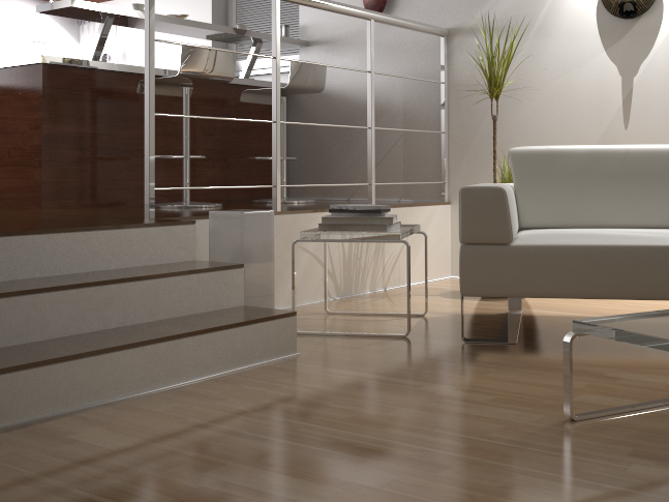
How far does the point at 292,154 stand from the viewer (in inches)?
243

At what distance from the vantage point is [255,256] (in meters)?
3.64

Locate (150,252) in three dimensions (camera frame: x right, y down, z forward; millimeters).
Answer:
(-660, 0, 3302)

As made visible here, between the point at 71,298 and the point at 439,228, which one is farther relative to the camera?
the point at 439,228

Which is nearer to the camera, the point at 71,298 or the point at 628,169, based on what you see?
the point at 71,298

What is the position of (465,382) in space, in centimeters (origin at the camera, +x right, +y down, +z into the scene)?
(39, 39, 275)

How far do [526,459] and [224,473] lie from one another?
0.65m

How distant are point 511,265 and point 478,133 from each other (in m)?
2.23

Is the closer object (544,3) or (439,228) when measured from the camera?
(544,3)

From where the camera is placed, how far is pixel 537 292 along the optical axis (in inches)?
125

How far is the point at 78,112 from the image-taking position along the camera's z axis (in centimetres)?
483

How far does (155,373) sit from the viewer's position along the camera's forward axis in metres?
2.70

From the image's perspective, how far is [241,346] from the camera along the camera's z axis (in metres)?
2.98

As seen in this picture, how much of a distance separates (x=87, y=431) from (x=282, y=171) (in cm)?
336

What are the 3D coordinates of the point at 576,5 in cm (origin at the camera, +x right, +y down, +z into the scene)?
(133, -134, 482)

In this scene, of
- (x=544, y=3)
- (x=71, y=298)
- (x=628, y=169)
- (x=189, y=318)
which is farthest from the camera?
(x=544, y=3)

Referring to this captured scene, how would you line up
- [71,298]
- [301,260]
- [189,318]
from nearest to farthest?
[71,298] → [189,318] → [301,260]

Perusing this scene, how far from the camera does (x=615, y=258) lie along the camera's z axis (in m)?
3.09

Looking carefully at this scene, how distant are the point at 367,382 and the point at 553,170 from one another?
4.78 feet

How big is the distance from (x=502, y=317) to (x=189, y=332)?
1642mm

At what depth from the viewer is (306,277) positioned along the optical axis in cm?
439

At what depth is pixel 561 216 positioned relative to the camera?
3.71 metres

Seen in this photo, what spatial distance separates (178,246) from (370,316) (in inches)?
39.8
